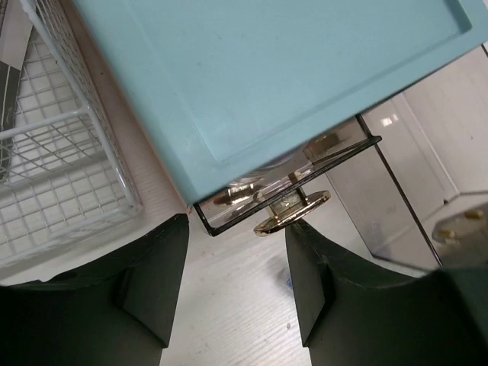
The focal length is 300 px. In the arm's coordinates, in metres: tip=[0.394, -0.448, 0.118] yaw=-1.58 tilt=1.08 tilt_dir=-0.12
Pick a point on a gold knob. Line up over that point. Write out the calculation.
Gold knob: at (293, 213)
Where the gripper would land: (214, 228)
Gap right in the image: about 0.025 m
Gap up in the image: about 0.001 m
Image right, in the arm's axes = (cos(yaw), sin(yaw)) = (cos(-1.58), sin(-1.58)) = (-0.009, -1.000)
Image up, in the arm's axes = (-sin(yaw), cos(yaw)) = (1.000, -0.009)
Move = gap right * image right + gap up * image up = 0.025 * (-0.009, -1.000) + 0.001 * (1.000, -0.009) = (0.001, -0.025) m
New position = tip + move = (0.394, -0.448) + (0.001, -0.025) = (0.395, -0.473) m
Distance to move = sqrt(0.001^2 + (-0.025)^2) = 0.025 m
Lined up to begin with (within 0.02 m)? 0.025 >= 0.02, so no
